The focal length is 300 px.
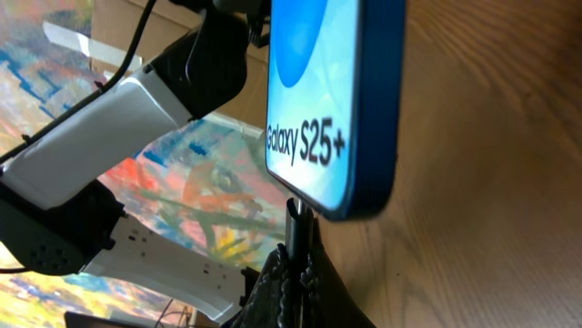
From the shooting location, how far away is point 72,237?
0.313m

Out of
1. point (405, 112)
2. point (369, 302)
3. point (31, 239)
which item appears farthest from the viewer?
point (405, 112)

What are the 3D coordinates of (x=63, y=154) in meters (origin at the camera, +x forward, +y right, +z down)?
(0.277, -0.213, -0.008)

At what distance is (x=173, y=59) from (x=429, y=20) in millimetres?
439

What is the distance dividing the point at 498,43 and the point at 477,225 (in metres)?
0.220

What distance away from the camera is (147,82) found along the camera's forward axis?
9.92 inches

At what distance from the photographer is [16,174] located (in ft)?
0.922

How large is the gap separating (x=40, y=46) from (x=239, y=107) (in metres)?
0.565

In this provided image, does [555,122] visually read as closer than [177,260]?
Yes

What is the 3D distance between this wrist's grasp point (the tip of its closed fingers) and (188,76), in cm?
20.4

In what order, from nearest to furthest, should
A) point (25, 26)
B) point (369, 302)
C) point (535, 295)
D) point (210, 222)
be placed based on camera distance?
point (535, 295) → point (369, 302) → point (25, 26) → point (210, 222)

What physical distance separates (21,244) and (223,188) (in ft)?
2.668

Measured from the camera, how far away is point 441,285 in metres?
0.318

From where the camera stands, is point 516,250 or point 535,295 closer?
point 535,295

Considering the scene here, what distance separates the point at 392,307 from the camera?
1.215ft

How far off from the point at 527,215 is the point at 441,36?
30.5 cm

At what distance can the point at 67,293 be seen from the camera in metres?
1.639

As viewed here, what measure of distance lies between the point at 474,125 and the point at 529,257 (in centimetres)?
15.7

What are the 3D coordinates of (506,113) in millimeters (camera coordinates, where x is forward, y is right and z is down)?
(312, 234, -52)

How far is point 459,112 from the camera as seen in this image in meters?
0.371

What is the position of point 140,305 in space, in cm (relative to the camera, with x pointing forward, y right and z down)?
(170.8, -86.2, 83.4)

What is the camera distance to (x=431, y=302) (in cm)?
32.3

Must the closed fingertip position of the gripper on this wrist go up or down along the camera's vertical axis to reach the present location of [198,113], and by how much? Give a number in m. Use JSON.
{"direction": "up", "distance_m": 0.079}

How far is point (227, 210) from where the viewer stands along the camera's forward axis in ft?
3.929

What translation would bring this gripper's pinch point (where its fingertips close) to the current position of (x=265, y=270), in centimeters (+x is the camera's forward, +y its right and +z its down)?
(-1.5, -0.6, -0.6)

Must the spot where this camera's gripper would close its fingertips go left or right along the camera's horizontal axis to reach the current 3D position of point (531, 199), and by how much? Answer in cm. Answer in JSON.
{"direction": "right", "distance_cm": 22.0}

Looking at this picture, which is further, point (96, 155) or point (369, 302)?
point (369, 302)
